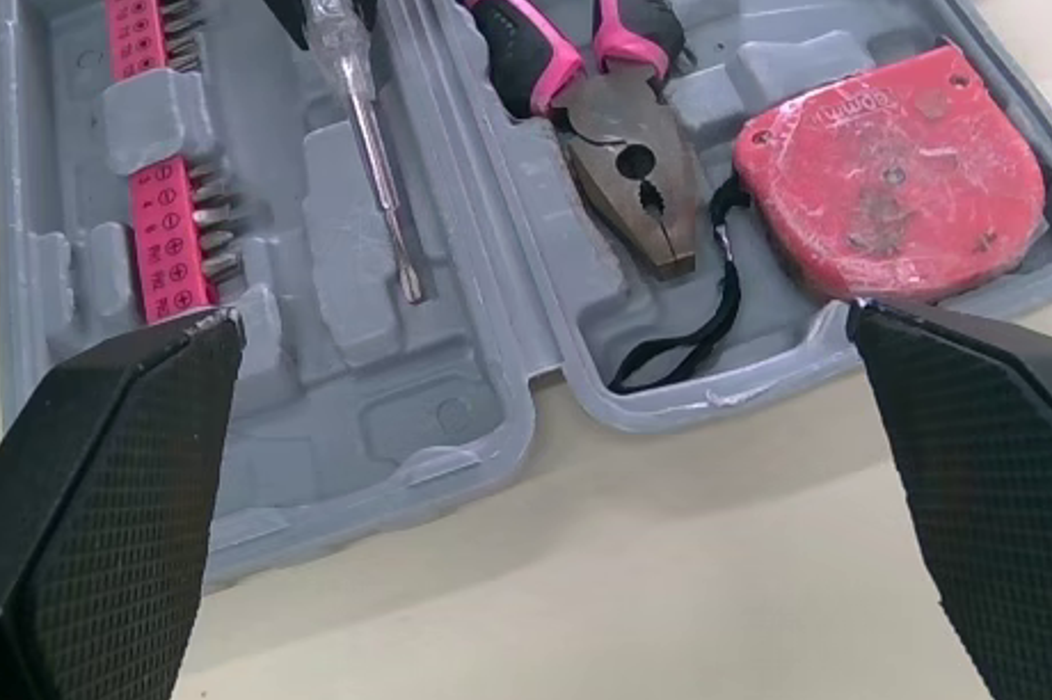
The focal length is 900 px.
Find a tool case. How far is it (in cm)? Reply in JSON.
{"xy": [383, 410], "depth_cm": 21.0}
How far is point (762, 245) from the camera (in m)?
0.21
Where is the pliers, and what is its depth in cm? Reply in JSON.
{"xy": [632, 161], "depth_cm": 21.3}
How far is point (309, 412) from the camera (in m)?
0.21
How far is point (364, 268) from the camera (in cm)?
21.1
